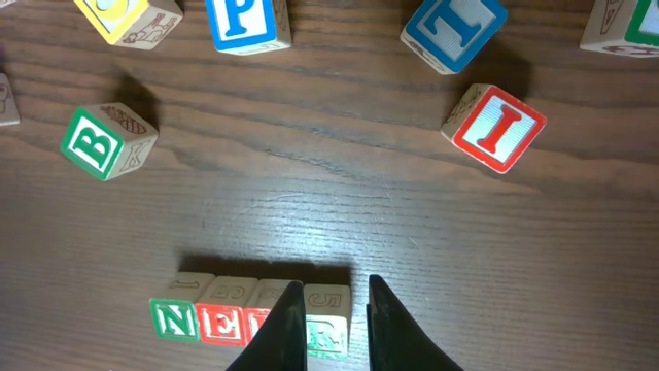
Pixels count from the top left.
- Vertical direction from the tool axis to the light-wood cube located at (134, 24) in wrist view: up
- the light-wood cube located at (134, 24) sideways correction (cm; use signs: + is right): -9.0
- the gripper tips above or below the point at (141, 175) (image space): below
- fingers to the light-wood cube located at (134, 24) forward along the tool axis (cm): 9.9
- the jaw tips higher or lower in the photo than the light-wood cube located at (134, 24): lower
